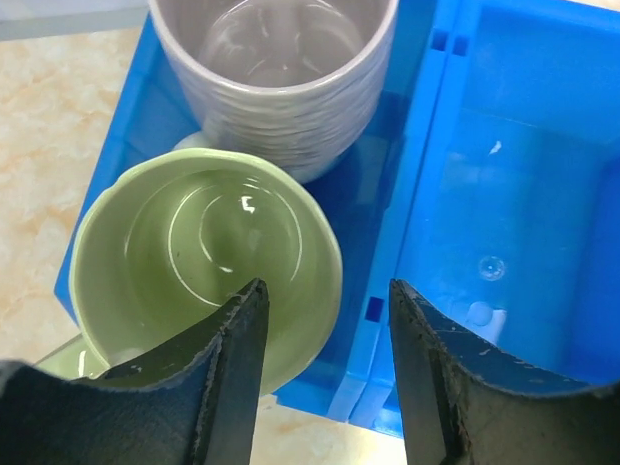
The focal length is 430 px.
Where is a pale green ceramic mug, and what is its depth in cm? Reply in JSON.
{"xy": [204, 222], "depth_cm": 19.2}
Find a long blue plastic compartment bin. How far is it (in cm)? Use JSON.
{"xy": [575, 225], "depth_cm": 30.6}
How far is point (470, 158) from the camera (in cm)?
31.3
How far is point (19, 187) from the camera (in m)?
0.327
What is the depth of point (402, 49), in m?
0.242
